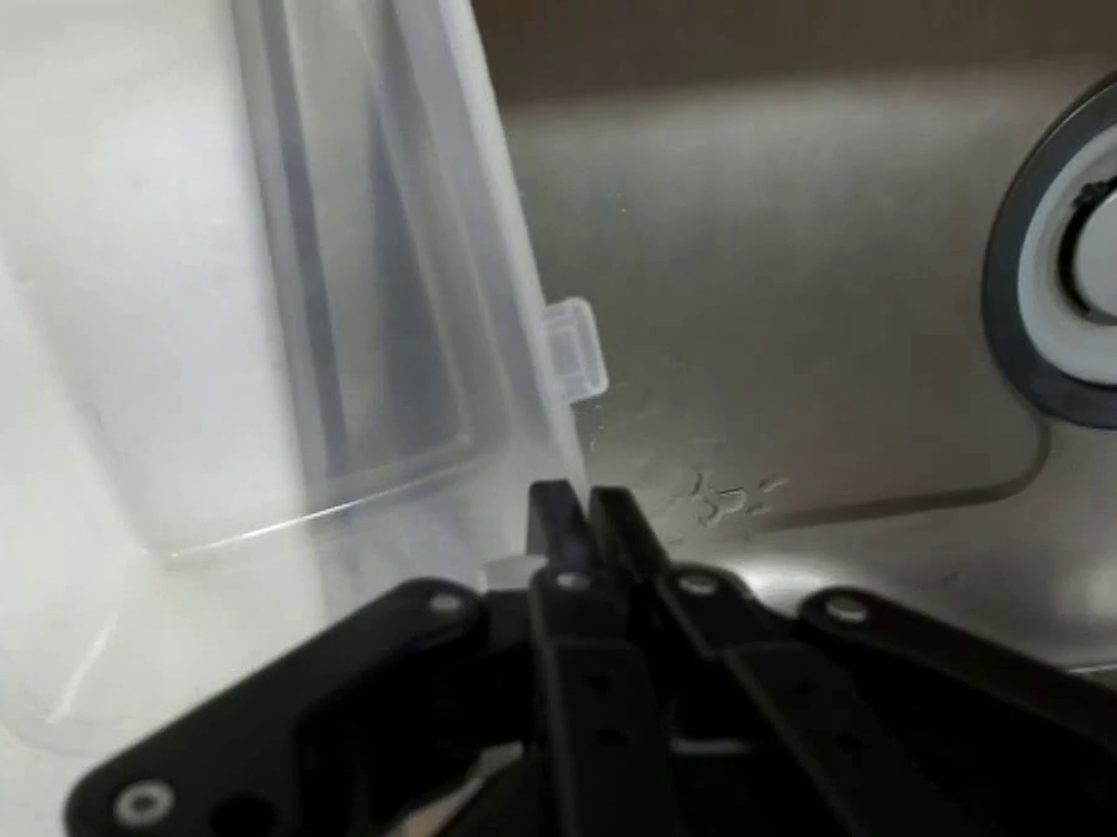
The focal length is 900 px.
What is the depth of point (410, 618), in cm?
11.6
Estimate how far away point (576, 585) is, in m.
0.127
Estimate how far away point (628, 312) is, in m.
0.432
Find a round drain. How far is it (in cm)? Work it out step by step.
Pixel: (1094, 275)
Edge pixels: (1094, 92), (1094, 425)
Size in the image = 425 - 92 = 333 px
Actual size: about 17.1 cm
Distance from the camera = focal length * actual size / size in the image = 900 * 17.1 / 333 = 46.2 cm
